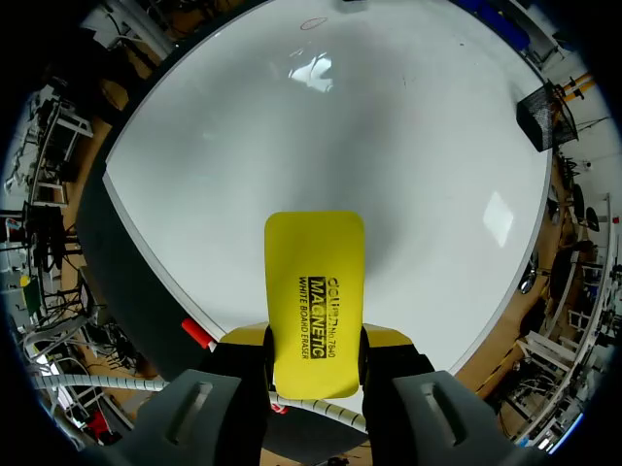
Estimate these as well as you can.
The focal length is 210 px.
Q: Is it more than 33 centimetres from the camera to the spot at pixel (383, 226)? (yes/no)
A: no
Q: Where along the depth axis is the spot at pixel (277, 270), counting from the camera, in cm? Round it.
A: Approximately 9 centimetres.
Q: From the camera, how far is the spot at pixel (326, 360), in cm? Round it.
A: Depth: 9 centimetres.
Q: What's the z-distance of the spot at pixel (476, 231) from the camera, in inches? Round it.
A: Maybe 6 inches.
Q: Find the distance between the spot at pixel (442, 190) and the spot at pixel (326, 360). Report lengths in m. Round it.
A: Close to 0.17 metres.
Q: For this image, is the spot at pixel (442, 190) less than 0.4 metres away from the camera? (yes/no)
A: yes
